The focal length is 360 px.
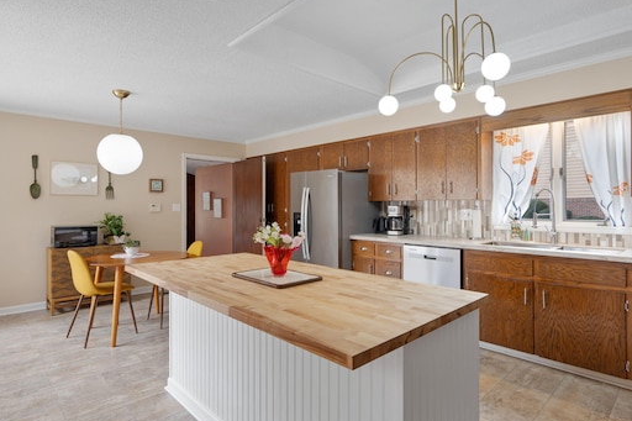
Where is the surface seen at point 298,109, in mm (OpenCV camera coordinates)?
(-210, -1180, 4214)

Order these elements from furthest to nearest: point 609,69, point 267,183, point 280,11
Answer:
1. point 267,183
2. point 609,69
3. point 280,11

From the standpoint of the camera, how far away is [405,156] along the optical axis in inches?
157

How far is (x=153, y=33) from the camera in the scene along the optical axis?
7.73 feet

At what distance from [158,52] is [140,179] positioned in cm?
285

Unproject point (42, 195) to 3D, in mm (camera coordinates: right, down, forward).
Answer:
(-3253, -178, 4310)

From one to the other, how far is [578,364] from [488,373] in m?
0.63

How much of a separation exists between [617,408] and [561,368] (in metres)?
0.49

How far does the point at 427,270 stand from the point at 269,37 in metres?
2.41

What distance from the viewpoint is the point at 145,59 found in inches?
109

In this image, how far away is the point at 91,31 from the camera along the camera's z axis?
231cm

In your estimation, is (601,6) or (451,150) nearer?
(601,6)

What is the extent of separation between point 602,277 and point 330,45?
8.72ft

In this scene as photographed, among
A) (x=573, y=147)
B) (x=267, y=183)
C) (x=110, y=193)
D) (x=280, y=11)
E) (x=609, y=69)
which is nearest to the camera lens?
(x=280, y=11)

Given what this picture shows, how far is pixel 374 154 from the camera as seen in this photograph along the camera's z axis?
4.28 metres

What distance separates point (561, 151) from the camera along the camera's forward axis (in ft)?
10.6

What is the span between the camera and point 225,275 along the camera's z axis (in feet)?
6.42

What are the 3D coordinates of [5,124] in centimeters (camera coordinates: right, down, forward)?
(-351, -98, 409)

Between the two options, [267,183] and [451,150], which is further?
[267,183]

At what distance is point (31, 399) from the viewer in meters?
2.34

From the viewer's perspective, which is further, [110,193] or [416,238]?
[110,193]

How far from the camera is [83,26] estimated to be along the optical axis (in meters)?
2.24

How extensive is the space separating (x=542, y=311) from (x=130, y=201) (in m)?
4.89
